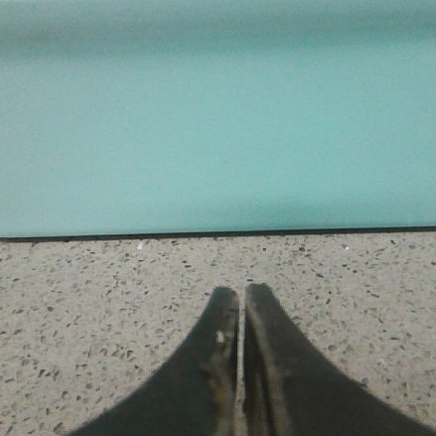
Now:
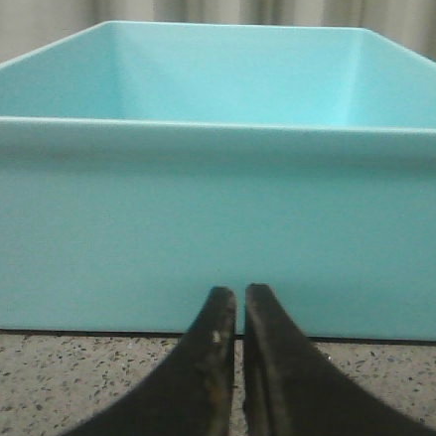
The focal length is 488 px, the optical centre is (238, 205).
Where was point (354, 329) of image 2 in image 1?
[373, 218]
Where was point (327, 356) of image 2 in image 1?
[345, 247]
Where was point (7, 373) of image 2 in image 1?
[17, 279]
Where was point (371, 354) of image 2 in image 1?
[391, 242]
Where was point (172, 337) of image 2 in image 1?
[183, 237]
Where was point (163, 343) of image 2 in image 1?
[174, 243]
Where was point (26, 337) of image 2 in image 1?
[33, 244]
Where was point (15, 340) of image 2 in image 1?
[22, 249]
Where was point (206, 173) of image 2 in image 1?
[203, 48]
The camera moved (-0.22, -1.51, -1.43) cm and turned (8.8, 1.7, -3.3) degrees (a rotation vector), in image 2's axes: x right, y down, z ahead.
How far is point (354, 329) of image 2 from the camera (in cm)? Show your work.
In image 1: (373, 218)
Lens distortion: small
With the camera's turn undone = (373, 218) rotated by (-8.8, -1.7, 3.3) degrees = (357, 301)
Shift in y = 301 − 329 = -28 px
Pixels from centre = 301 − 205 = 96 px
Depth = (focal length × move down − pixels from centre × move ahead) ÷ shift = (488 × (-1.51) − 96 × (-1.43)) ÷ (-28) = (-736.88 − (-137.28)) ÷ (-28) = -599.6 ÷ (-28) = 21.4 cm
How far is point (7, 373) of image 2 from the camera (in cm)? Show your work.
In image 1: (17, 279)
Lens distortion: small
With the camera's turn undone = (17, 279) rotated by (-8.8, -1.7, 3.3) degrees = (-15, 346)
Shift in y = 346 − 373 = -27 px
Pixels from centre = 346 − 205 = 141 px
Depth = (focal length × move down − pixels from centre × move ahead) ÷ shift = (488 × (-1.51) − 141 × (-1.43)) ÷ (-27) = (-736.88 − (-201.63)) ÷ (-27) = -535.25 ÷ (-27) = 19.8 cm
